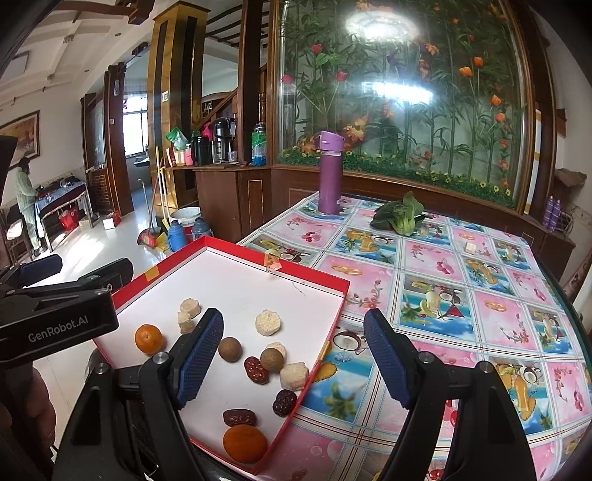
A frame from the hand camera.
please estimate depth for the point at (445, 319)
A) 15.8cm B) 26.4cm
B
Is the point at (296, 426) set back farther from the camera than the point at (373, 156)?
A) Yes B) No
B
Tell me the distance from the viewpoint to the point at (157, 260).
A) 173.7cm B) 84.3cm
A
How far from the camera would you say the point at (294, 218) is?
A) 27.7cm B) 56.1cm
B
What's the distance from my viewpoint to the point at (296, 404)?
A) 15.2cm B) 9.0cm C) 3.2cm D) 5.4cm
A
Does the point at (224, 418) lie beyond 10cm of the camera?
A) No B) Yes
B
